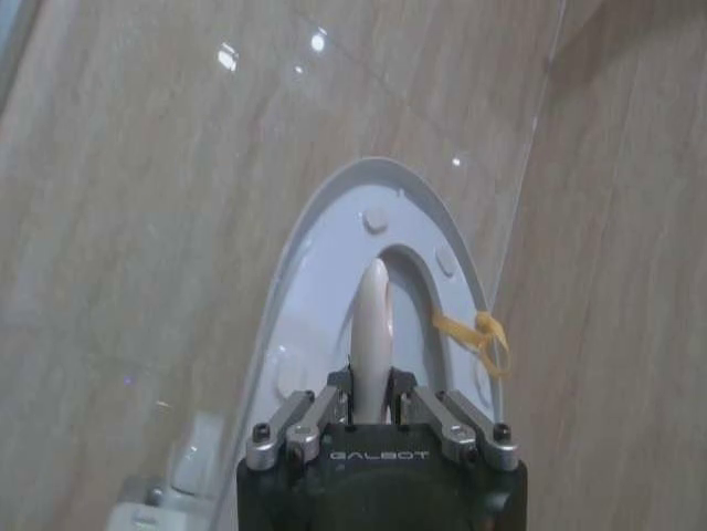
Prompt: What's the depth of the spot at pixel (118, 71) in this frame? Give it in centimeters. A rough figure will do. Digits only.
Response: 61

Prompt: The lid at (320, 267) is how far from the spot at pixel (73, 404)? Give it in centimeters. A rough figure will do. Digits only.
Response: 46

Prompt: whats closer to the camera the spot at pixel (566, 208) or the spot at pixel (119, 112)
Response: spot at pixel (119, 112)

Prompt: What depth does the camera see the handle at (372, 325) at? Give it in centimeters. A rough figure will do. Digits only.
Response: 21

